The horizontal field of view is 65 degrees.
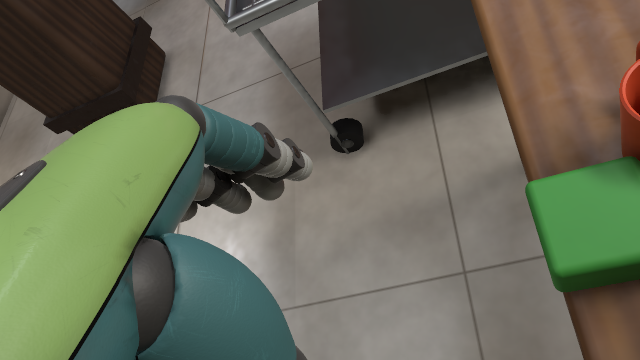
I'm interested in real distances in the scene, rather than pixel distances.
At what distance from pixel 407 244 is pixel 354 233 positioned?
175mm

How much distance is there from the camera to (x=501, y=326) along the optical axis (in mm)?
1188

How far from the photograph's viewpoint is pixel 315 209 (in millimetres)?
1618

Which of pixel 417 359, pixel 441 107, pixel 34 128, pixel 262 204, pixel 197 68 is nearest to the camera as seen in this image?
pixel 417 359

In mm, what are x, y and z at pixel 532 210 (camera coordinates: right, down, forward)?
(180, 26, 421)

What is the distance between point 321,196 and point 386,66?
1.525 ft

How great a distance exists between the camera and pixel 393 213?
147.7 cm

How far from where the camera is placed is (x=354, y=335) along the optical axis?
1.345 metres

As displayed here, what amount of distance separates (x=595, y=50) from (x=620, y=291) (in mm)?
259

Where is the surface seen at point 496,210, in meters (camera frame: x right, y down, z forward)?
(0.473, 0.082, 1.336)

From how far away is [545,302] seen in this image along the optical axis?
117.0cm

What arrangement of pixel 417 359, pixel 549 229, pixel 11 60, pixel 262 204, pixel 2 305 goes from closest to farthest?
pixel 2 305
pixel 549 229
pixel 417 359
pixel 262 204
pixel 11 60

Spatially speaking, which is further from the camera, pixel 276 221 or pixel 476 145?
pixel 276 221

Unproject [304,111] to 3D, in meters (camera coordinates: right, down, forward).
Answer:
(-0.058, -0.257, 1.871)

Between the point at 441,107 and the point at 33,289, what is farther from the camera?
the point at 441,107

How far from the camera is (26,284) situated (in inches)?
2.95

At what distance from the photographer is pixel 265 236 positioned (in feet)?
5.439

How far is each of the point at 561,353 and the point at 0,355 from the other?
1241mm

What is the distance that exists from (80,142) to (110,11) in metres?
2.403

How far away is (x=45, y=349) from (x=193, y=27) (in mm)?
2690

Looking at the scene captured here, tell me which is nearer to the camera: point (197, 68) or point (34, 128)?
point (197, 68)

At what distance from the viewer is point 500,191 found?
4.453ft

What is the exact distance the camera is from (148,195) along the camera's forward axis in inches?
4.02
